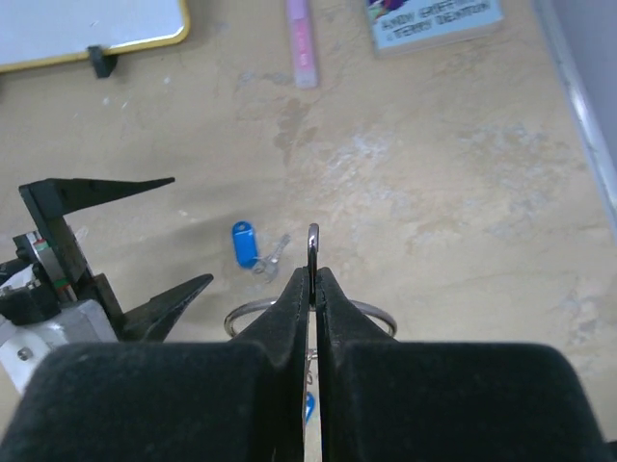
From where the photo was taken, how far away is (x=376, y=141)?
40.1cm

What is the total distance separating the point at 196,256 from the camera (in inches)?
15.49

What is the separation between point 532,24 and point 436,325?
345mm

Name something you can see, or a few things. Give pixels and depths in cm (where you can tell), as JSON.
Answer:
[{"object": "blue-tagged key", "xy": [243, 243], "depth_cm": 39.0}, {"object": "wire keyring", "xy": [377, 312]}]

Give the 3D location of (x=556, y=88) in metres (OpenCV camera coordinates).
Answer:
(0.260, -0.159, 0.401)

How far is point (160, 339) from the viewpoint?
280mm

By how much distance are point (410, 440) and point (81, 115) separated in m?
0.493

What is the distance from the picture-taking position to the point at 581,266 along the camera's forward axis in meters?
0.380

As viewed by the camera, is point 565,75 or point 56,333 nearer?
point 56,333

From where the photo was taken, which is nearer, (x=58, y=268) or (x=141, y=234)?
(x=58, y=268)

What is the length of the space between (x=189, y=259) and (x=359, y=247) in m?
0.176

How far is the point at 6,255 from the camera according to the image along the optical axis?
400 millimetres

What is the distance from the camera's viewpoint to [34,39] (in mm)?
387

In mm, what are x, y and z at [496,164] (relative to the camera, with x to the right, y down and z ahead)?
(190, -75, 394)

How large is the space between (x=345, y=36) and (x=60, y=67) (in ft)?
1.061

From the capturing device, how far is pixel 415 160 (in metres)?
0.397

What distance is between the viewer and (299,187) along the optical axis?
398 mm
